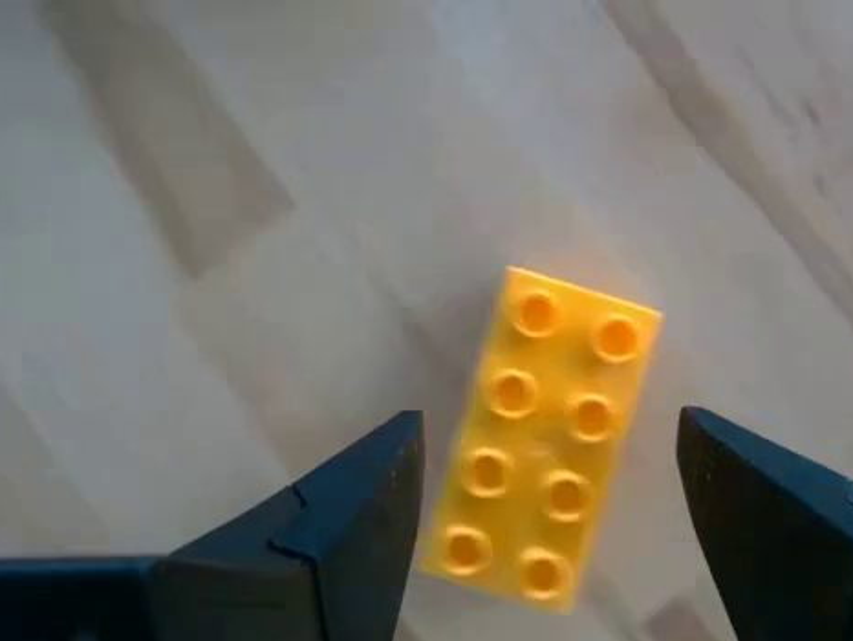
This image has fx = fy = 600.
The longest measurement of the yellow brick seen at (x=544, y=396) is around 0.060 m.
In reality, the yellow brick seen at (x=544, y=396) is 0.030 m wide.
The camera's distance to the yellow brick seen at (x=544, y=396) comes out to 0.113 m.
